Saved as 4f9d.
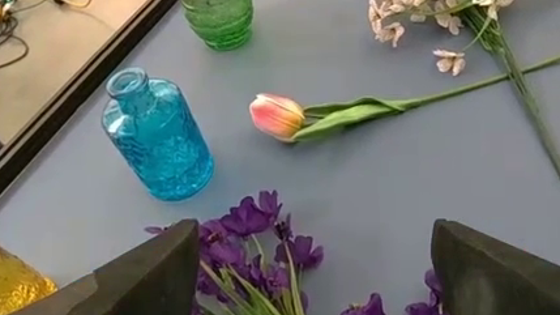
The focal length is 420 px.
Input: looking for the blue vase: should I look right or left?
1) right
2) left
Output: 2
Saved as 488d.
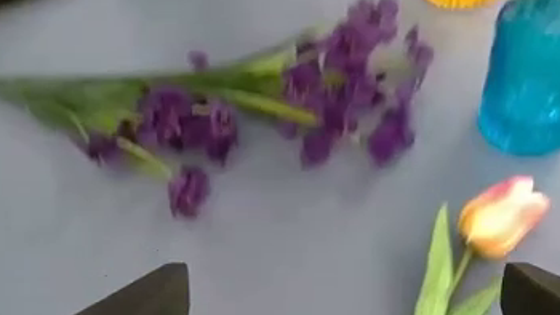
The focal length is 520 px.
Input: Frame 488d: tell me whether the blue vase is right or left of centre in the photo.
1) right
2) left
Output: 1
